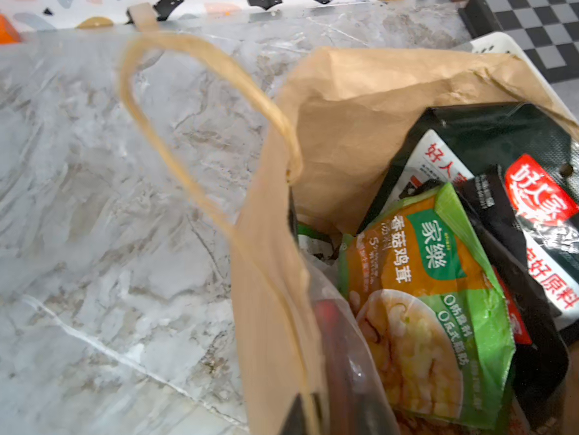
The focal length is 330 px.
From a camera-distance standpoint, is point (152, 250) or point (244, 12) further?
point (244, 12)

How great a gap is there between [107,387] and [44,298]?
0.114 m

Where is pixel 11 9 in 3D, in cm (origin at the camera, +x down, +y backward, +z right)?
(-26.2, -51.2, -36.4)

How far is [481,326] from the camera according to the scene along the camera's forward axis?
14.8 cm

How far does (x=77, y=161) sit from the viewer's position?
0.449 metres

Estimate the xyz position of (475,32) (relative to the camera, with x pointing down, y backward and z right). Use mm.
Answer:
(-300, -527, 322)

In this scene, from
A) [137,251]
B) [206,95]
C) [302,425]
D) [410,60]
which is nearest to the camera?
[302,425]

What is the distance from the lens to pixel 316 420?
0.246ft

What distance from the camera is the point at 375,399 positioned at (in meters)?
0.082

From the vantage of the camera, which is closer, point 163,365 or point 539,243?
point 539,243

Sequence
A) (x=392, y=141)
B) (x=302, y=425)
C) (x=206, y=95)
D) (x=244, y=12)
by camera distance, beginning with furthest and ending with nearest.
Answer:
(x=244, y=12)
(x=206, y=95)
(x=392, y=141)
(x=302, y=425)

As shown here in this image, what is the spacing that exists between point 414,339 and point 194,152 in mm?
367

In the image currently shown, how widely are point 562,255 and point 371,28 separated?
1.583ft

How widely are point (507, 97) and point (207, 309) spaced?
0.341 m

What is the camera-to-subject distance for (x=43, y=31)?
53.8cm

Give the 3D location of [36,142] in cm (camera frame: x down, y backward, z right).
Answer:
(-8.5, -45.9, -30.2)

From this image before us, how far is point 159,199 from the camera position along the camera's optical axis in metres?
0.431

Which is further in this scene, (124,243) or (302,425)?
(124,243)

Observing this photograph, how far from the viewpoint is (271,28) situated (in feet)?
1.750

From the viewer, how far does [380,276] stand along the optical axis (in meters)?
0.198

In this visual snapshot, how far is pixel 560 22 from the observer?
1.626 feet

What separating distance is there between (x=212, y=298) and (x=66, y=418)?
163mm

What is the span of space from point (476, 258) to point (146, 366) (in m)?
0.342
